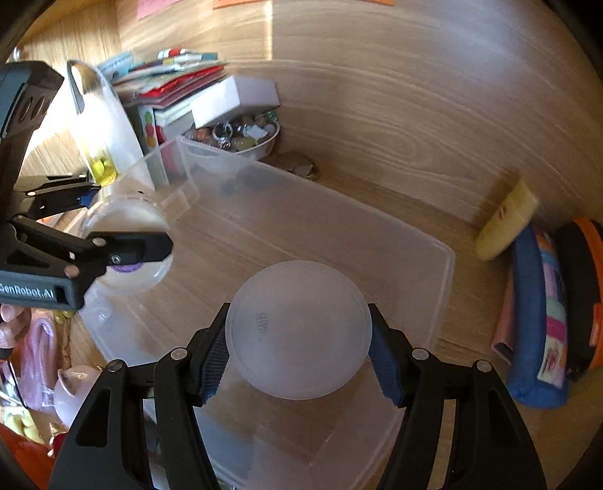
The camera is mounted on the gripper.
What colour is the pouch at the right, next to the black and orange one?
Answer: It is mostly blue, with a multicoloured panel.
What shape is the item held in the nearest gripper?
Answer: It looks round from this view.
the depth at the frosted round lid near (x=300, y=330)? No need to be exact.
Answer: 4 in
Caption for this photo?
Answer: Robot grippers work over a clear plastic bin on a cluttered wooden surface.
